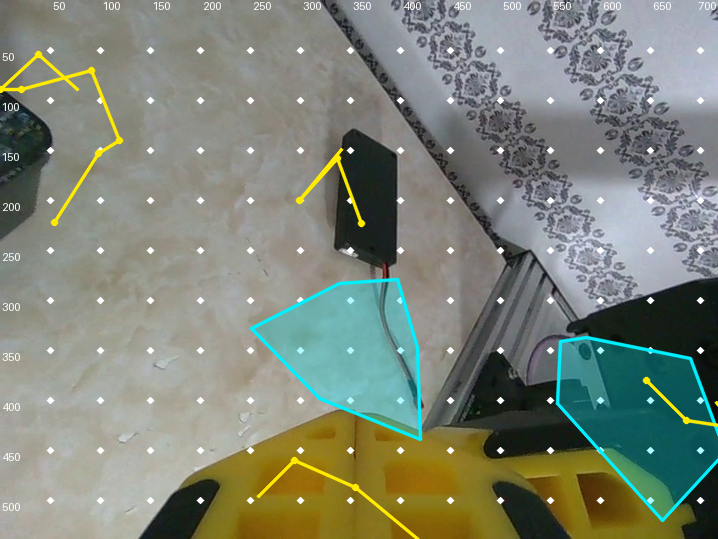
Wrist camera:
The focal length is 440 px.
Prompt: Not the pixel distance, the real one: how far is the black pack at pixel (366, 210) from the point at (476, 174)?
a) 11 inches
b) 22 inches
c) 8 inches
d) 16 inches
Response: a)

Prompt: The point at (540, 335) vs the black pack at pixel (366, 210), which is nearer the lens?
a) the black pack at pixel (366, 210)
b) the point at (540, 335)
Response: a)

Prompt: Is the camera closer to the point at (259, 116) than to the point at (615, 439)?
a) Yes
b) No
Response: b)

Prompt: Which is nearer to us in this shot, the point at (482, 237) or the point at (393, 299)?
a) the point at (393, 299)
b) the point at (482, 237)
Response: a)

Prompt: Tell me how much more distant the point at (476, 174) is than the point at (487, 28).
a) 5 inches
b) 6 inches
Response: a)

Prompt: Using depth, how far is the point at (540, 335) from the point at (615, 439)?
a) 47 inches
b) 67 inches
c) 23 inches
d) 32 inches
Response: c)

